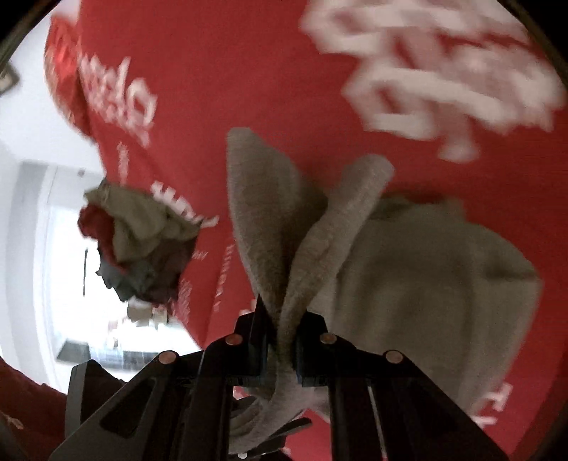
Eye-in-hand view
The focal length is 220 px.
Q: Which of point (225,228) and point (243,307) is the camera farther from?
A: It would be point (225,228).
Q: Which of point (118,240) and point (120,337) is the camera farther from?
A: It would be point (120,337).
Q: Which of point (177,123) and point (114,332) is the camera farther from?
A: It would be point (114,332).
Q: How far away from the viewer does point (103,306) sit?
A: I'd say 2455 millimeters.
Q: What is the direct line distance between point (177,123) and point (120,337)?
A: Roughly 3803 millimeters in a straight line.
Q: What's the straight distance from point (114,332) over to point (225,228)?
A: Roughly 3445 millimeters.
